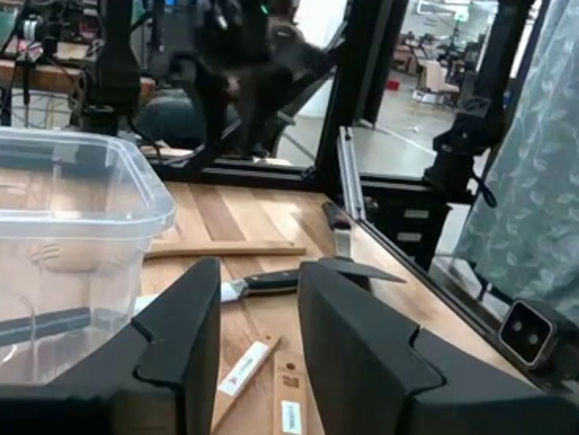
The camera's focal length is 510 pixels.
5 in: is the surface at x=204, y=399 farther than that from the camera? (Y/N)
N
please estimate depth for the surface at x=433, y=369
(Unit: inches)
around 2.6 in
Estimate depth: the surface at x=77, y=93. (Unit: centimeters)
around 68.0 cm
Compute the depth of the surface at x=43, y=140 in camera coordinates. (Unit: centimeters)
around 32.2 cm
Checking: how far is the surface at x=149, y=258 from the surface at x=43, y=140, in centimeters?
around 22.1 cm
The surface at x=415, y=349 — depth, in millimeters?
around 71 mm
